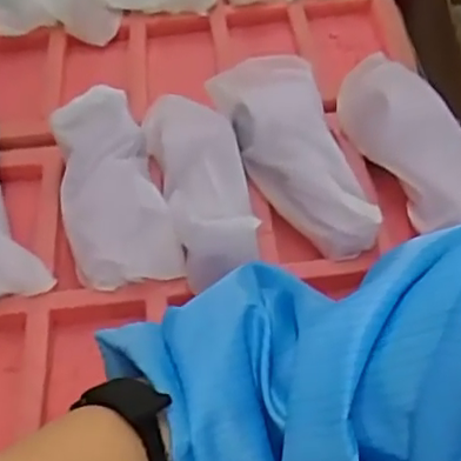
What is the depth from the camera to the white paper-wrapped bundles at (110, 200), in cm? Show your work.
Edges: (79, 95), (135, 281)
Physical size across the view ≈ 14.5 cm
Apparent size = √((135 − 79)² + (281 − 95)²) = 194 px
Focal length ≈ 700 px
Distance = focal length × physical size ÷ apparent size = 700 × 14.5 ÷ 194 = 52.3 cm
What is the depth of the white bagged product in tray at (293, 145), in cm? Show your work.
Edges: (251, 57), (349, 258)
Physical size across the view ≈ 17.3 cm
Apparent size = √((349 − 251)² + (258 − 57)²) = 224 px
Distance = focal length × physical size ÷ apparent size = 700 × 17.3 ÷ 224 = 54.1 cm
